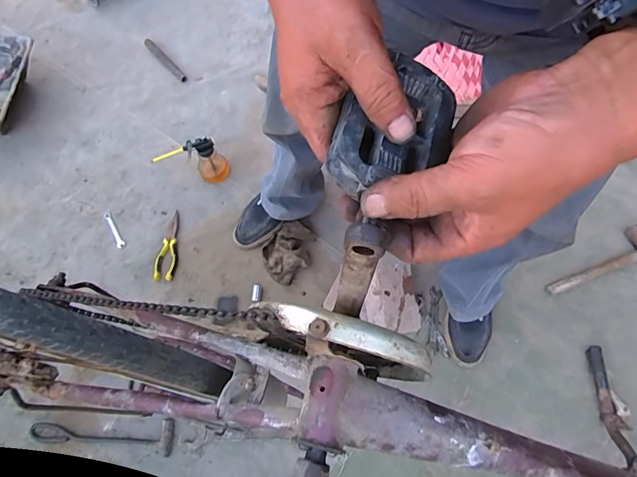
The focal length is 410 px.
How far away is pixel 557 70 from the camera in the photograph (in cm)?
21.4

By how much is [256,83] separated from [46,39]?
0.725 meters

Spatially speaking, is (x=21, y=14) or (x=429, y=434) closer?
(x=429, y=434)

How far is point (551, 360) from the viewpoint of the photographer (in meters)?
0.934

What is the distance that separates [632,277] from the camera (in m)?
1.010

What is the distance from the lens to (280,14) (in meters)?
0.234

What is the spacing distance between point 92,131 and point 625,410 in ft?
4.977

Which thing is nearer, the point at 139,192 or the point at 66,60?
the point at 139,192

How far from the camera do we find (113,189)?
3.613 ft

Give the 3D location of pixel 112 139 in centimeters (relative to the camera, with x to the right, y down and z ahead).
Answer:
(-59.7, -28.8, 119.8)

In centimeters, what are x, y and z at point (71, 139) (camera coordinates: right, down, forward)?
(-72.7, -29.1, 121.7)

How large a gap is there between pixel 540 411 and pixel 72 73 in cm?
158.5

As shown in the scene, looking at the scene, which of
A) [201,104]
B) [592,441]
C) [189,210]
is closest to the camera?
[592,441]

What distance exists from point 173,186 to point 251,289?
0.372 metres

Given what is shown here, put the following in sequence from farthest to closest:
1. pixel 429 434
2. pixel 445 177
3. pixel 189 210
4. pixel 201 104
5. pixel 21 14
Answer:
1. pixel 21 14
2. pixel 201 104
3. pixel 189 210
4. pixel 429 434
5. pixel 445 177

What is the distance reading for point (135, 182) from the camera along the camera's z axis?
3.658 ft

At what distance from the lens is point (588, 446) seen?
2.810 feet

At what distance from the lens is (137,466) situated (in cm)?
83.5

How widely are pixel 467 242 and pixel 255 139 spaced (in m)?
1.032

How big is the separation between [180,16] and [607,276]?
57.50 inches

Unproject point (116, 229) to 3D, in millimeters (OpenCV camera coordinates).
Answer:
(-520, -24, 1065)

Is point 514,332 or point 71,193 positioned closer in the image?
point 514,332

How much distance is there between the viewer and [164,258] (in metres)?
1.029
